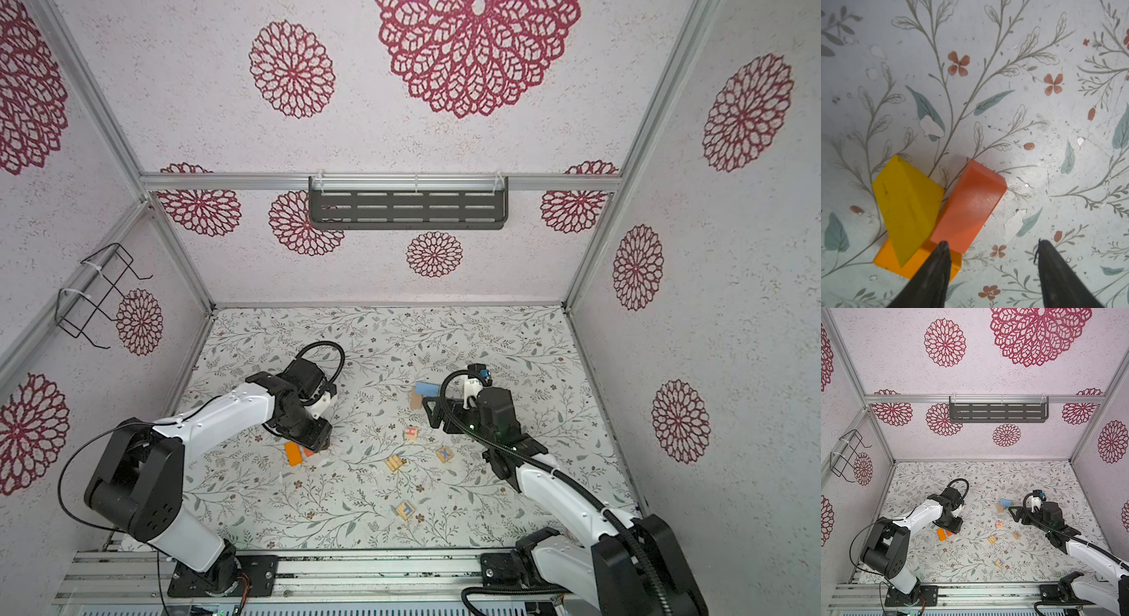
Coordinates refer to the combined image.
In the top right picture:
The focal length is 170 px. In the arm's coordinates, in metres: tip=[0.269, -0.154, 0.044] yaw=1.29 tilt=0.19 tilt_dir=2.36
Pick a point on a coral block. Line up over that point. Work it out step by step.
Coral block: pixel (975, 203)
Going straight down, the gripper lands at: (991, 215)
Error right in the image ≈ -0.011 m
Error up in the image ≈ 0.010 m
Image right, in the arm's axes = (cos(yaw), sin(yaw)) = (cos(1.29), sin(1.29)) = (0.277, 0.961)
Image up, in the arm's axes = (-sin(yaw), cos(yaw)) = (-0.961, 0.277)
Move = error right × image right + error up × image up = -0.011 × (0.277, 0.961) + 0.010 × (-0.961, 0.277) = (-0.013, -0.008) m
New position = tip + move = (0.269, -0.154) + (-0.013, -0.008) = (0.256, -0.162) m
Distance to move = √((-0.013)² + (-0.008)²) = 0.015 m
Already lined up (within 0.02 m)? 0.015 < 0.02, so yes
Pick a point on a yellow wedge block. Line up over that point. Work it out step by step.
Yellow wedge block: pixel (908, 203)
Going straight down, the gripper lands at: (991, 215)
Error right in the image ≈ -0.049 m
Error up in the image ≈ 0.019 m
Image right, in the arm's axes = (cos(yaw), sin(yaw)) = (cos(1.29), sin(1.29)) = (0.277, 0.961)
Image up, in the arm's axes = (-sin(yaw), cos(yaw)) = (-0.961, 0.277)
Move = error right × image right + error up × image up = -0.049 × (0.277, 0.961) + 0.019 × (-0.961, 0.277) = (-0.032, -0.042) m
New position = tip + move = (0.269, -0.154) + (-0.032, -0.042) = (0.237, -0.196) m
Distance to move = √((-0.032)² + (-0.042)²) = 0.053 m
Already lined up (within 0.02 m)? 0.053 ≥ 0.02, so no
